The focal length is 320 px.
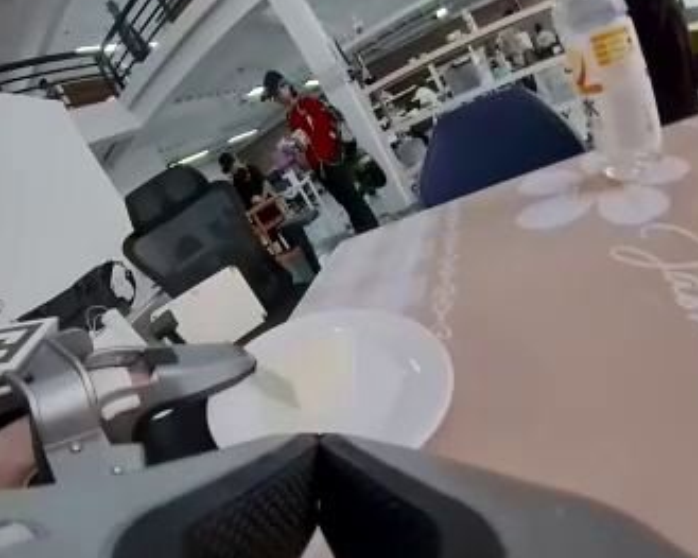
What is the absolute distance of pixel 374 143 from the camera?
2630mm

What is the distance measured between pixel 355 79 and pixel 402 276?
9.143 feet

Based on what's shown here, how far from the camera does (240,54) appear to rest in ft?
9.90

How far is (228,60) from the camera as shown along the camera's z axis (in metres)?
2.98

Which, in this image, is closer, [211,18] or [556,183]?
[556,183]

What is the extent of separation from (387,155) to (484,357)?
276.8 centimetres

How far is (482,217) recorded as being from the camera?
32.6 cm

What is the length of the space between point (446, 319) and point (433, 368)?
50mm

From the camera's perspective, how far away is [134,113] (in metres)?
3.07

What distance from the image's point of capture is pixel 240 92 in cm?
395.3

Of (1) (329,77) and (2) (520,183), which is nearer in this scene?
(2) (520,183)

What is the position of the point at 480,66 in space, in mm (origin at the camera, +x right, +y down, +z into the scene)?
(1079, -1682, 2209)

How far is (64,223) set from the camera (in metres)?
1.25

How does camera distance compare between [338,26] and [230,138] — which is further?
[230,138]

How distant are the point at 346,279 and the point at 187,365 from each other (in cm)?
21.9

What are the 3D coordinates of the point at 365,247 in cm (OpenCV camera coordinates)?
(2.2, -4.1, 41.6)

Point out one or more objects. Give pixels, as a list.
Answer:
- plate (351, 376)

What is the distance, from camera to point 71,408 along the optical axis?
0.340 feet
